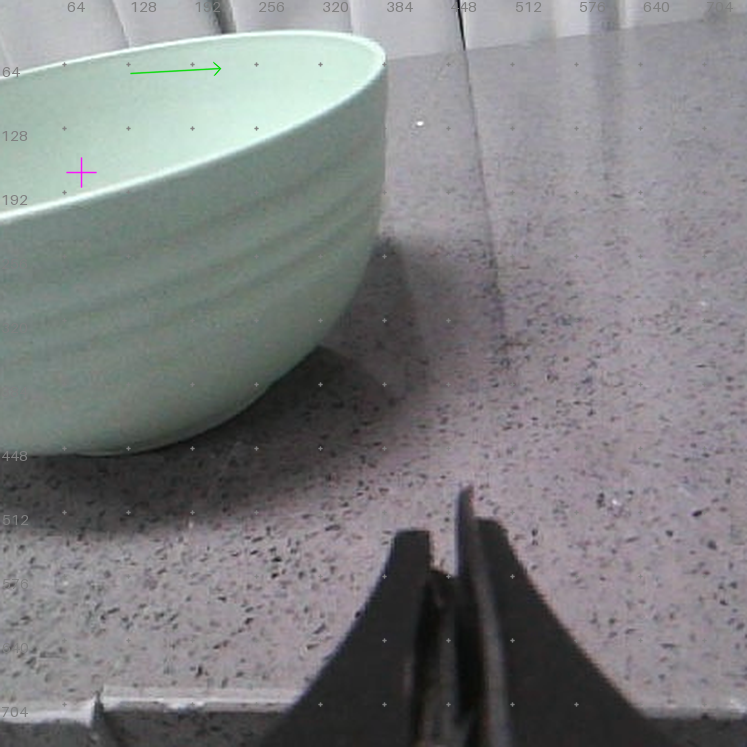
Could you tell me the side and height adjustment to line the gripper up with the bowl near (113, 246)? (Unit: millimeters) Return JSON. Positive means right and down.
{"right_mm": -76, "down_mm": -22}
